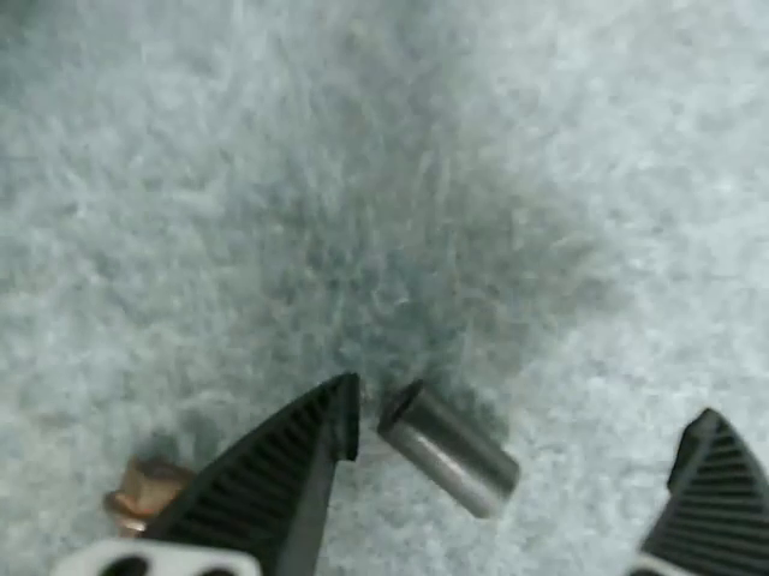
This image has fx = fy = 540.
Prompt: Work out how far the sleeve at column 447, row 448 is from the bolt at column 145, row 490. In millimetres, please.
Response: 66 millimetres

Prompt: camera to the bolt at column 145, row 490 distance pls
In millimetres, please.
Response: 114 millimetres

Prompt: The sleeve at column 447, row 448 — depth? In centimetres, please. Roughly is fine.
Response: 13 centimetres

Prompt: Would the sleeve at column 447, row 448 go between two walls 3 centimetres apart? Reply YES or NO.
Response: YES

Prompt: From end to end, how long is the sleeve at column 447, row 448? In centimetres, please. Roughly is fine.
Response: 4 centimetres

